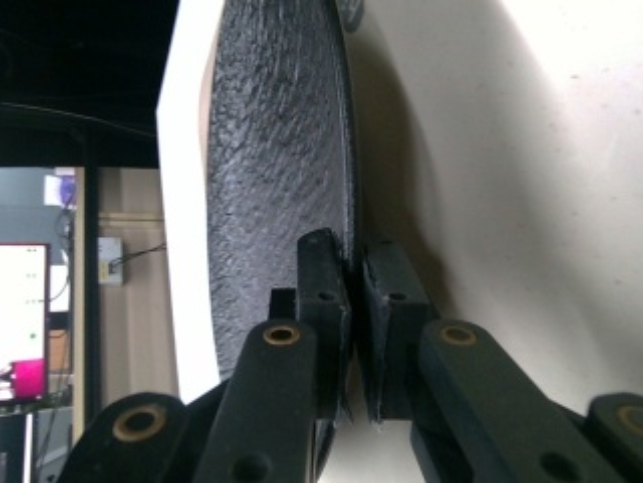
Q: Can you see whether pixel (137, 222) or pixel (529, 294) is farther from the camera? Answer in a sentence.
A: My answer is pixel (137, 222).
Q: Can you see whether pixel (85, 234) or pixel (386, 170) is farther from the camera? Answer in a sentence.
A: My answer is pixel (85, 234).
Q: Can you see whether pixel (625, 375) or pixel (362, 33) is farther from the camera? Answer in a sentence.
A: My answer is pixel (362, 33).
